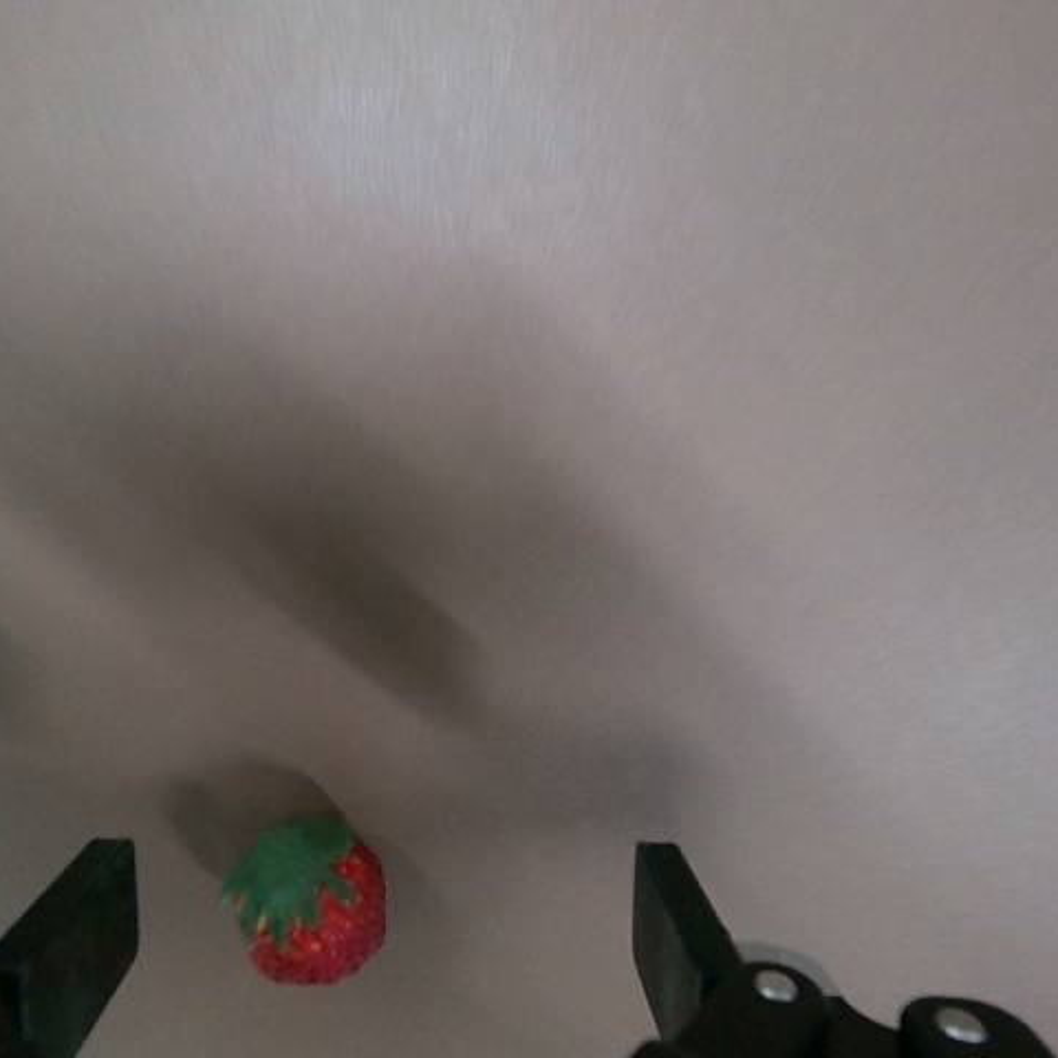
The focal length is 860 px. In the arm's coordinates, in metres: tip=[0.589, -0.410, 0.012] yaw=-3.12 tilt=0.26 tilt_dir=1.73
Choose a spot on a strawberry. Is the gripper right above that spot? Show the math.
Strawberry: at (305, 891)
Spot straight below the gripper: (388, 829)
Offset right in the picture: about -0.015 m
Offset up in the picture: about -0.001 m
Picture right, in the arm's axes = (cos(yaw), sin(yaw)) = (cos(-3.12), sin(-3.12)) = (-1.000, -0.022)
Picture up, in the arm's axes = (-sin(yaw), cos(yaw)) = (0.022, -1.000)
Move = offset right * picture right + offset up * picture up = -0.015 * (-1.000, -0.022) + (-0.001) * (0.022, -1.000) = (0.015, 0.001) m
New position = tip + move = (0.589, -0.410) + (0.015, 0.001) = (0.604, -0.409) m
Distance to move = sqrt(0.015^2 + 0.001^2) = 0.015 m
Lined up (within 0.02 m)? 0.015 < 0.02, so yes
